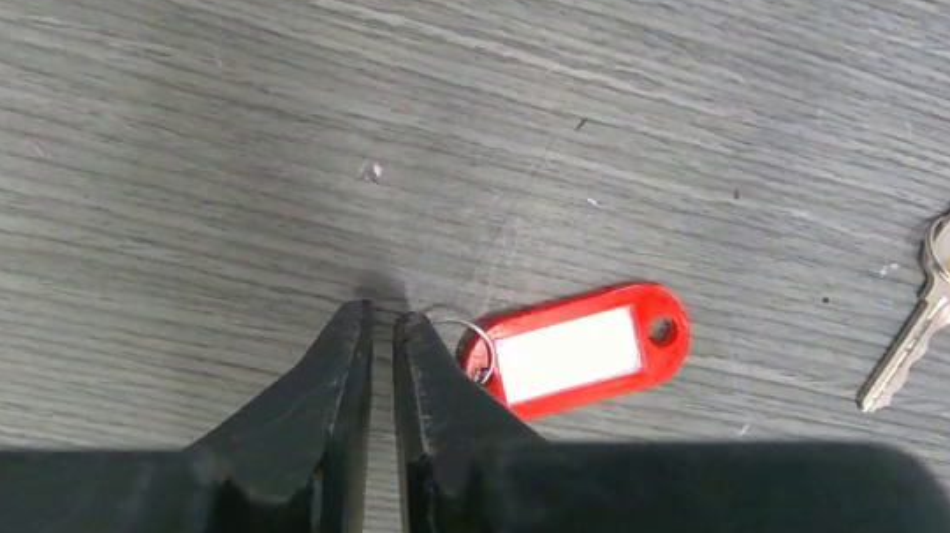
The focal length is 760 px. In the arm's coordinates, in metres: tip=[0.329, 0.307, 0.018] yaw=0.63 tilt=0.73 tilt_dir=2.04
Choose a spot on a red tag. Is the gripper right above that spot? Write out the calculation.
Red tag: pixel (588, 349)
Spot straight below the gripper: (377, 323)
Gap right in the image ≈ 0.043 m
Gap up in the image ≈ -0.007 m
Image right, in the arm's axes = (cos(yaw), sin(yaw)) = (cos(0.63), sin(0.63)) = (0.808, 0.589)
Image up, in the arm's axes = (-sin(yaw), cos(yaw)) = (-0.589, 0.808)
Move = gap right × image right + gap up × image up = 0.043 × (0.808, 0.589) + (-0.007) × (-0.589, 0.808) = (0.039, 0.020) m
Goal = tip + move = (0.329, 0.307) + (0.039, 0.020) = (0.368, 0.327) m
Distance to move = √(0.039² + 0.020²) = 0.044 m
Lined up (within 0.02 m)? 0.044 ≥ 0.02, so no
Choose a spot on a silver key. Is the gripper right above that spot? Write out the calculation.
Silver key: pixel (940, 306)
Spot straight below the gripper: (377, 323)
Gap right in the image ≈ 0.128 m
Gap up in the image ≈ -0.001 m
Image right, in the arm's axes = (cos(yaw), sin(yaw)) = (cos(0.63), sin(0.63)) = (0.808, 0.589)
Image up, in the arm's axes = (-sin(yaw), cos(yaw)) = (-0.589, 0.808)
Move = gap right × image right + gap up × image up = 0.128 × (0.808, 0.589) + (-0.001) × (-0.589, 0.808) = (0.104, 0.075) m
Goal = tip + move = (0.329, 0.307) + (0.104, 0.075) = (0.433, 0.382) m
Distance to move = √(0.104² + 0.075²) = 0.128 m
Lined up (within 0.02 m)? 0.128 ≥ 0.02, so no
